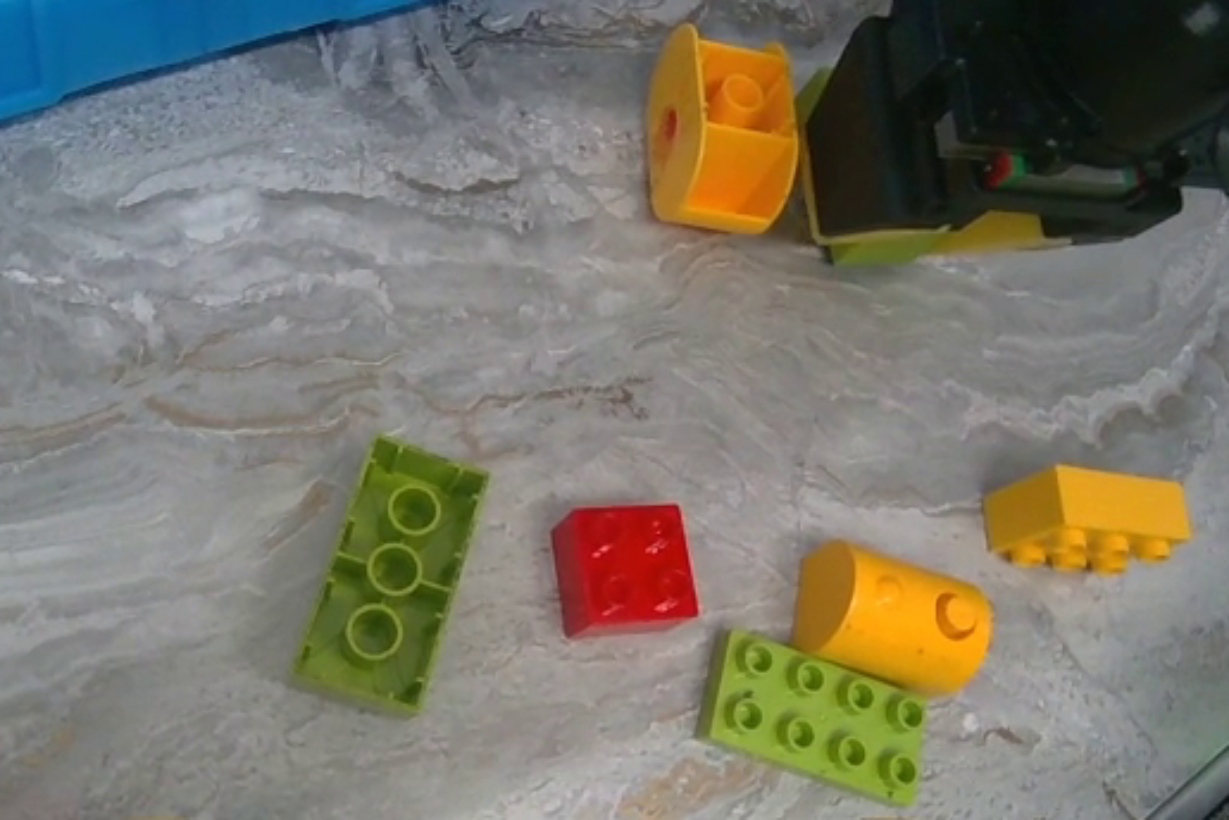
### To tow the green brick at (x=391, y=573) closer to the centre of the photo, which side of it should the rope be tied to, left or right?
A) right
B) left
A

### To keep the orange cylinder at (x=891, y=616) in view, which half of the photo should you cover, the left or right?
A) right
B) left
B

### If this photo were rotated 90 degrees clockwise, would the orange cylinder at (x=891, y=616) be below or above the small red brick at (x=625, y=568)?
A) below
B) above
A

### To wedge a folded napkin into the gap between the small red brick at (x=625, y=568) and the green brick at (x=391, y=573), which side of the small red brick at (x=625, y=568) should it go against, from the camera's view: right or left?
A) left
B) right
A

